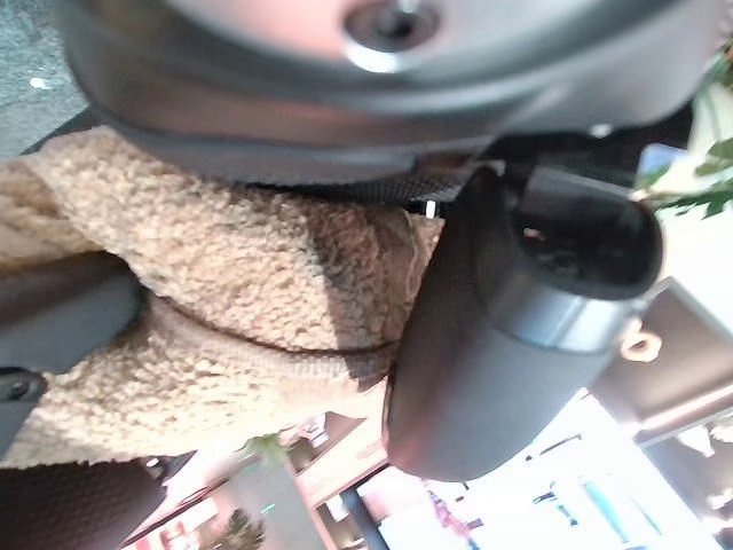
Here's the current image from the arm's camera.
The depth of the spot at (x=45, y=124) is 25.5 cm.
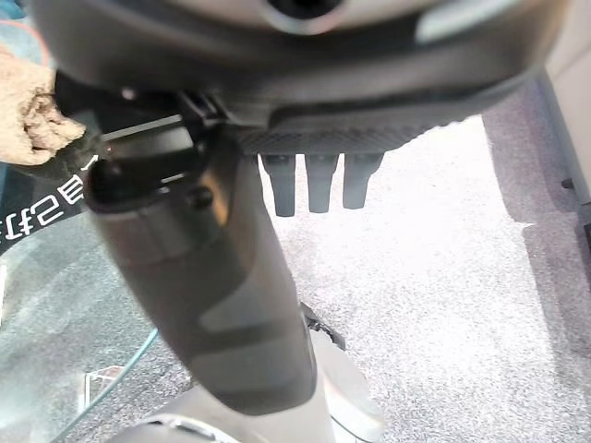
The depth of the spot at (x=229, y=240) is 6.1 cm.
